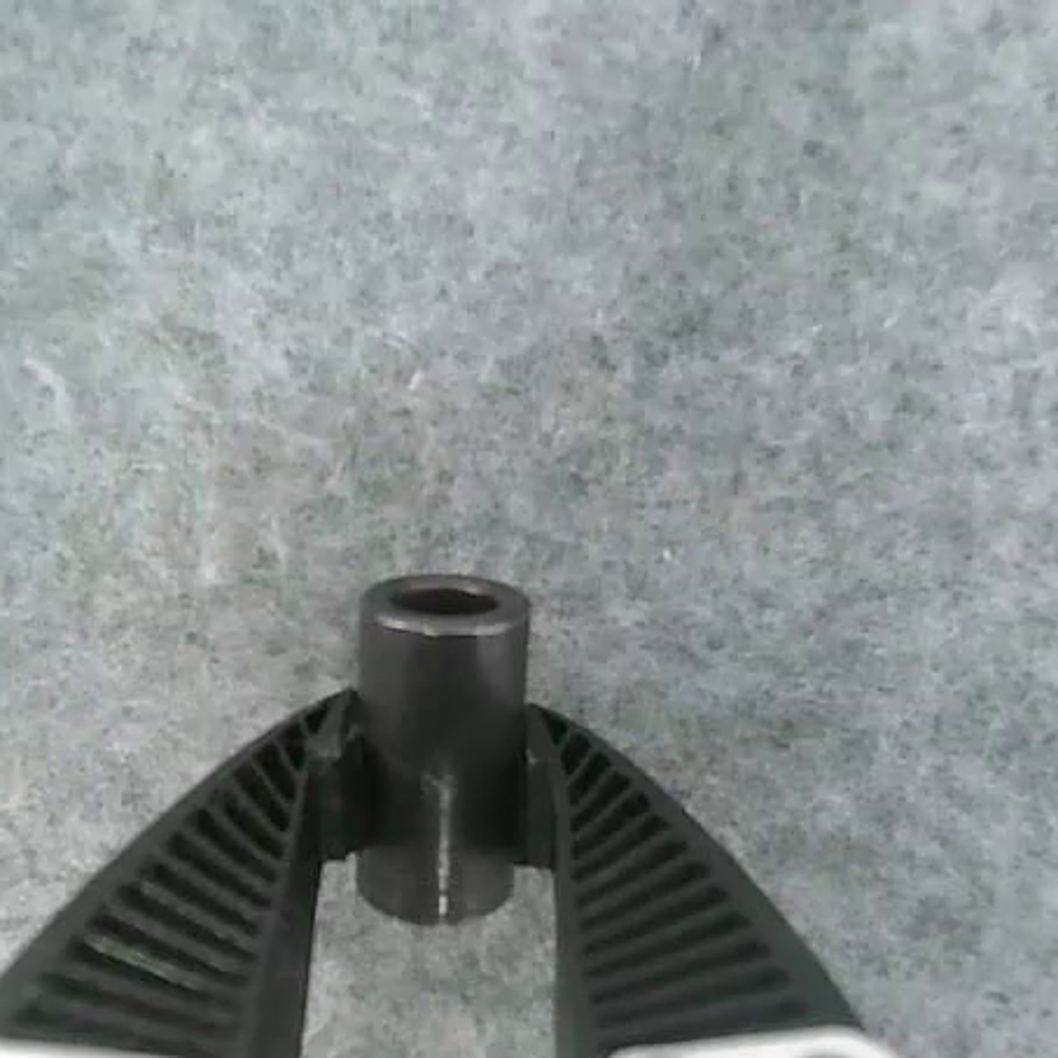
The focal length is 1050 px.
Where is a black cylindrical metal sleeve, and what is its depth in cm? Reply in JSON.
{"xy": [442, 641], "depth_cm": 11.4}
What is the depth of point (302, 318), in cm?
14.4
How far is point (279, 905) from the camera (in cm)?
9.5
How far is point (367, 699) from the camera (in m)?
0.120
